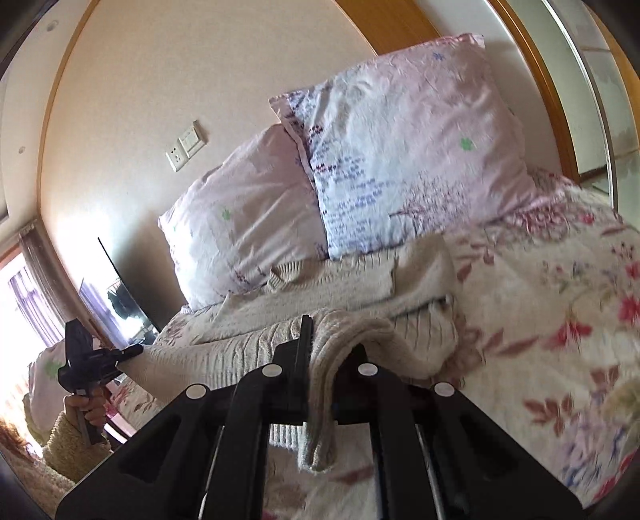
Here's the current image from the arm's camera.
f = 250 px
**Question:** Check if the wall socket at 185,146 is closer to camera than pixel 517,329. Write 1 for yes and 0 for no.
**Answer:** 0

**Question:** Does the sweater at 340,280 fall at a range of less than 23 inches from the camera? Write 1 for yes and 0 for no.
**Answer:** 1

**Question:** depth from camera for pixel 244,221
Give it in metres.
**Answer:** 0.521

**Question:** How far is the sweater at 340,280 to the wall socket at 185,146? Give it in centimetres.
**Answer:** 62.5

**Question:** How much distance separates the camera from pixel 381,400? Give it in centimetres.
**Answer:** 6.3

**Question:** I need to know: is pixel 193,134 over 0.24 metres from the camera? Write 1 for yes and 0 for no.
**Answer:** 1

